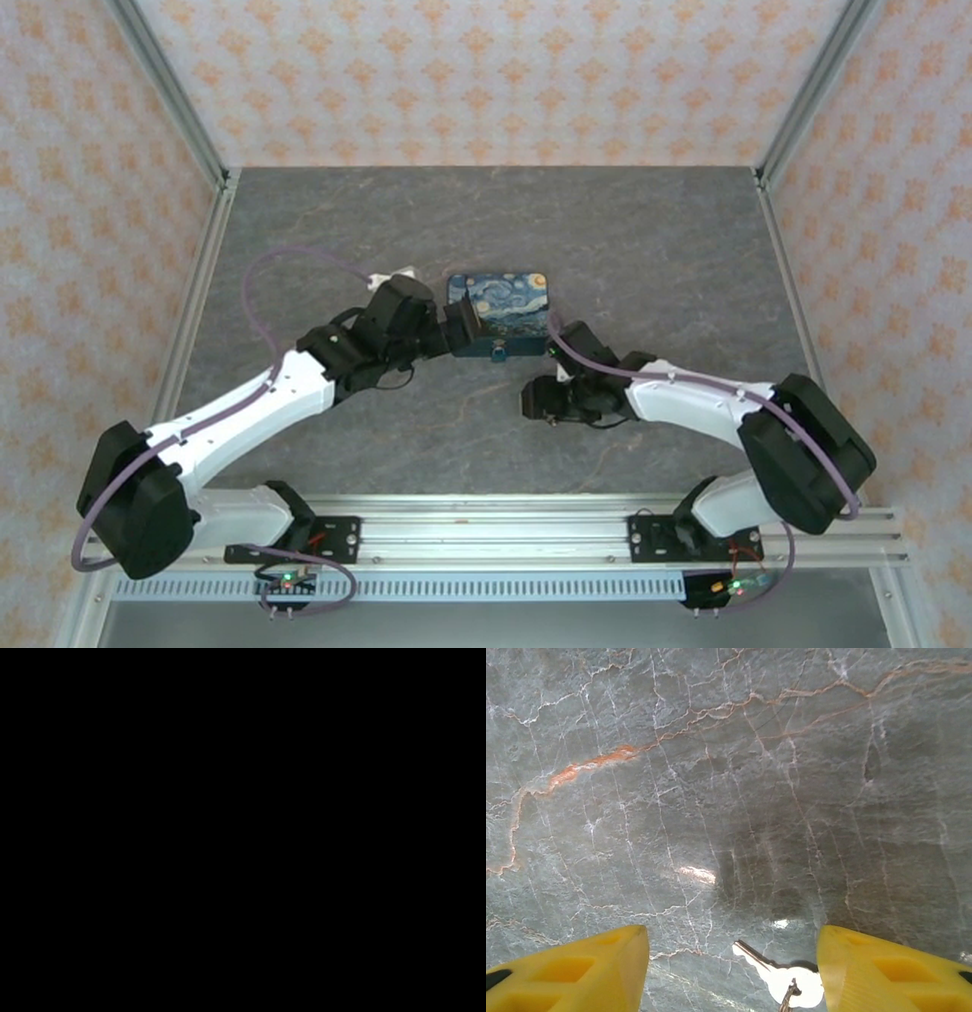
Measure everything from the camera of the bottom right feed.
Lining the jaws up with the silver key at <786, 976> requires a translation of 1.9 cm right and 2.1 cm down.
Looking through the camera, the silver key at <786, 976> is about 10.5 cm away.
